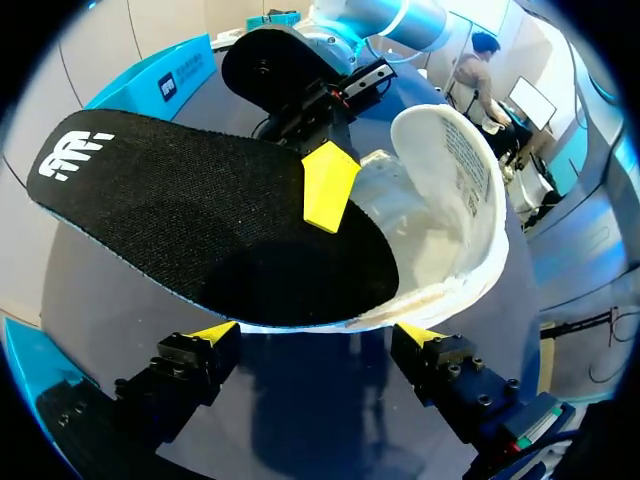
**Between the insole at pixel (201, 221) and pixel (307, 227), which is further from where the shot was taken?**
pixel (307, 227)

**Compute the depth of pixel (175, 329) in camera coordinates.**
approx. 162 millimetres

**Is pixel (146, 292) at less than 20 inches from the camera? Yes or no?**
yes

